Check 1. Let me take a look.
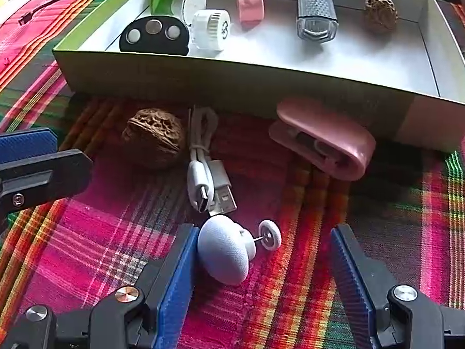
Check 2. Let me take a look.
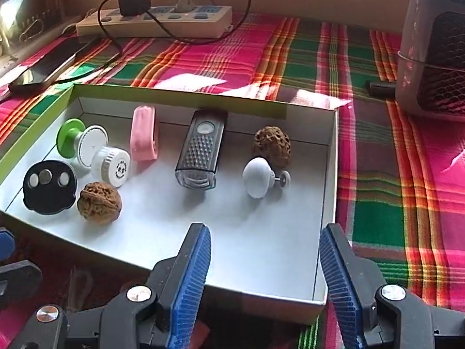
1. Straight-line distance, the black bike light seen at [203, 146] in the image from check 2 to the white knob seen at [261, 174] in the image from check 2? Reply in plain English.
They're about 4.6 cm apart.
